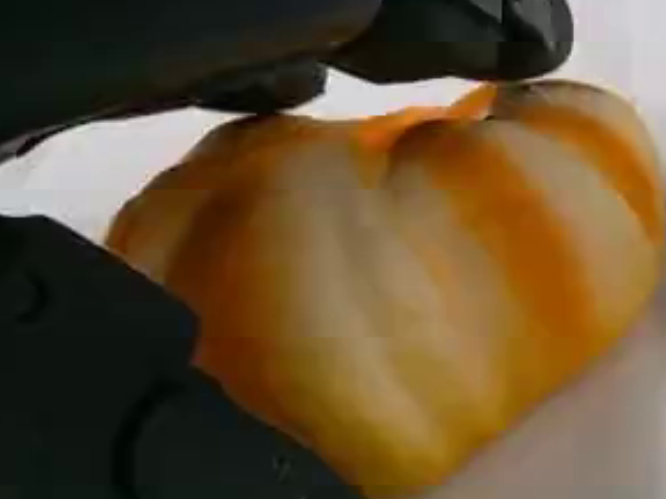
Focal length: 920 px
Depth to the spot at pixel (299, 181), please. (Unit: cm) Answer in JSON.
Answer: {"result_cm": 13.5}
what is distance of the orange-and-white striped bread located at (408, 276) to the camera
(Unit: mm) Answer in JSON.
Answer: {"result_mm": 134}
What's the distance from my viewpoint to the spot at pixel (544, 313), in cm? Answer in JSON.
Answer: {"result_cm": 14.1}
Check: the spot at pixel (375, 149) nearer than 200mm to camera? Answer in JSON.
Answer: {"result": true}
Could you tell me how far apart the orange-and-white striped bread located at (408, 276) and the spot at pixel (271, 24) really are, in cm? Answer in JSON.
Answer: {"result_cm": 6.3}
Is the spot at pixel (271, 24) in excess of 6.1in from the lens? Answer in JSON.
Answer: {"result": false}
